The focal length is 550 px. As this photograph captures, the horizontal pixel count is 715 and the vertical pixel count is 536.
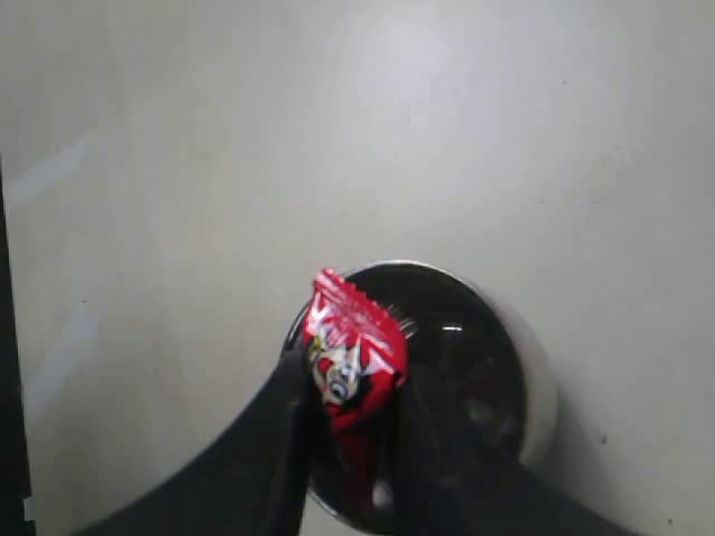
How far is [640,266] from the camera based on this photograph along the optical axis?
0.20 m

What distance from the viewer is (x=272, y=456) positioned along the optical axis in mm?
76

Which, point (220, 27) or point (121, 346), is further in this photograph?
point (220, 27)

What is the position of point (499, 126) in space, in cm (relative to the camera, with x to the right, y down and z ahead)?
(6.0, -4.9, 22.9)

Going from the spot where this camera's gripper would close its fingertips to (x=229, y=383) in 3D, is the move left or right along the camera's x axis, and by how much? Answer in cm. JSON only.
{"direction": "left", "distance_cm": 5.6}

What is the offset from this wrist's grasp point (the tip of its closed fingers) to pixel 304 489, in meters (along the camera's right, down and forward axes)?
(-0.009, 0.012, -0.021)

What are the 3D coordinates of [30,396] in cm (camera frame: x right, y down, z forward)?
(-17.0, 8.0, 29.1)

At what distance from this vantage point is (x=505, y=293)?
21.0cm

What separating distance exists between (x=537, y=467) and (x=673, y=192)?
0.11 meters

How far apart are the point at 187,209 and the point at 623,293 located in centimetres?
20.4

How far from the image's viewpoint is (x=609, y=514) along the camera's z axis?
17.9 cm

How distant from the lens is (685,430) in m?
0.18

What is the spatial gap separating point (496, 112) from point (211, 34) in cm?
17.2

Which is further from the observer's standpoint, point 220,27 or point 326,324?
point 220,27

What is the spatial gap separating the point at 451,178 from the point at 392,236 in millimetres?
35

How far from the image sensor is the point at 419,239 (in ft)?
0.75

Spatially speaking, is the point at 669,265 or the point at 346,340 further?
the point at 669,265

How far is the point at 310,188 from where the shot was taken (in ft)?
0.84

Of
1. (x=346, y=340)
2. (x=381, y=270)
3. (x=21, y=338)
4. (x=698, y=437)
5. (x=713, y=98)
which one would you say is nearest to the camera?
(x=346, y=340)

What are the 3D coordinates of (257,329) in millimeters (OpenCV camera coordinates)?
(-44, 38, 248)

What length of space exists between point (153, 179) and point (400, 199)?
0.14 m

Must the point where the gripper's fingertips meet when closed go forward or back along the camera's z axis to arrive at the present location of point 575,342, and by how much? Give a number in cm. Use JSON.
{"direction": "forward", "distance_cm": 7.6}

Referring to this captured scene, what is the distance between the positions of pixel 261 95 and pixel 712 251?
210 millimetres

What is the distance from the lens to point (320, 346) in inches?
3.95

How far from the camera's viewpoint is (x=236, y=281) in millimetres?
260

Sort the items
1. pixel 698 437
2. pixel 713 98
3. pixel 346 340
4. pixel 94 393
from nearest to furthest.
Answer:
pixel 346 340, pixel 698 437, pixel 713 98, pixel 94 393

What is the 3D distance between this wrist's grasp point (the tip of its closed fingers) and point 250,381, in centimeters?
13.4
